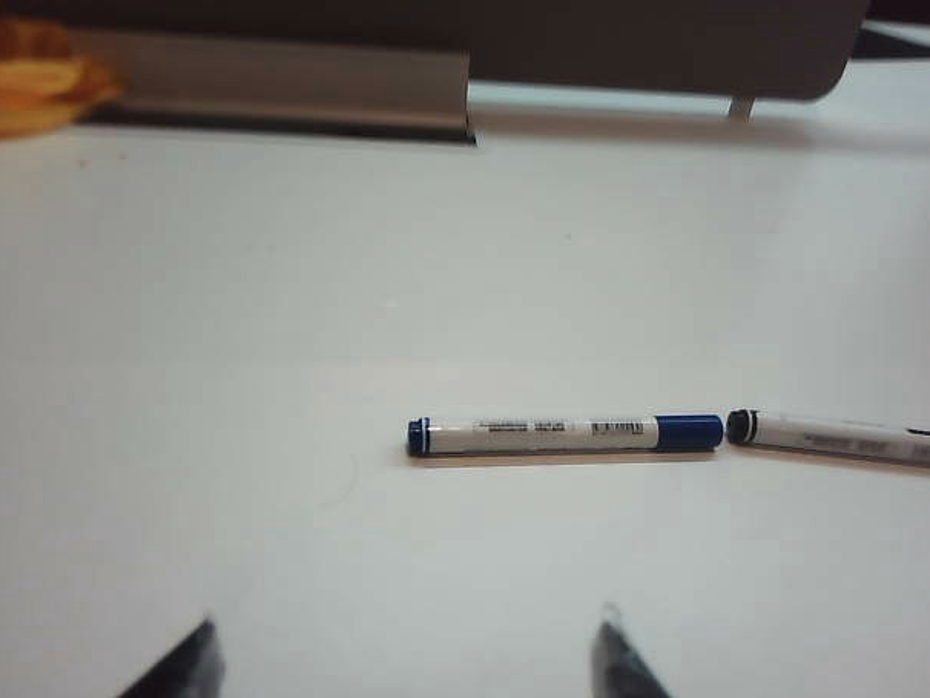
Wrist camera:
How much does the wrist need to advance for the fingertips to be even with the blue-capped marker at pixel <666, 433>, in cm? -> 19.9
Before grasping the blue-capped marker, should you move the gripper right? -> yes
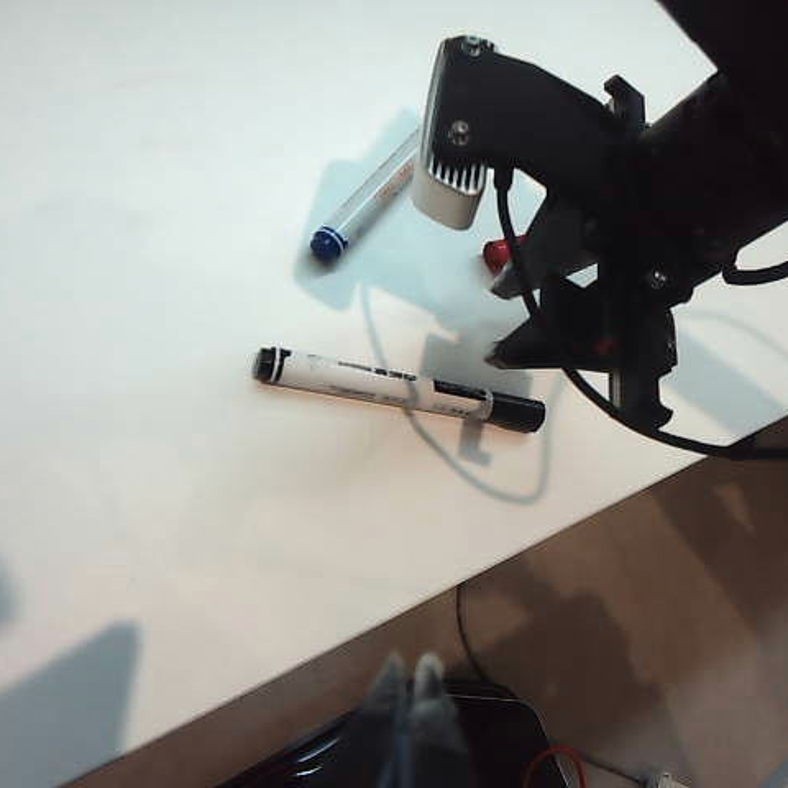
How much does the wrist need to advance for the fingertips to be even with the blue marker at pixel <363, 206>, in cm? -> 30.8
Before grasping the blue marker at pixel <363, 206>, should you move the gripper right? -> no
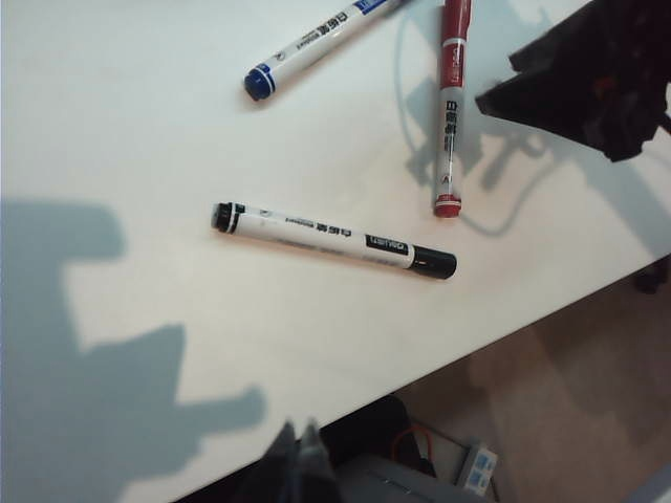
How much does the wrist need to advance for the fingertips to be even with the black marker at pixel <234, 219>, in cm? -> 14.9
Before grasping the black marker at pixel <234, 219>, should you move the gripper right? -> no
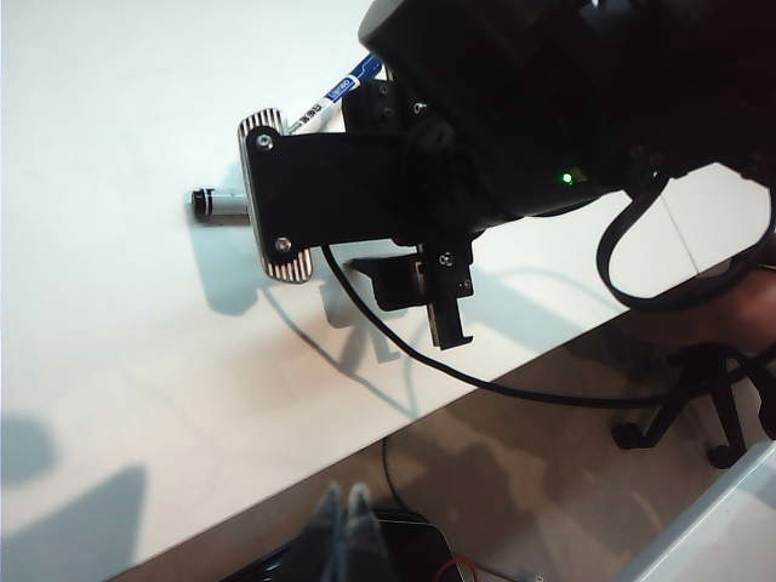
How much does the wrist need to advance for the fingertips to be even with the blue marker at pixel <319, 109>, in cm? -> 32.5
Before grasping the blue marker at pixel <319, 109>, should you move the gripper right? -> no
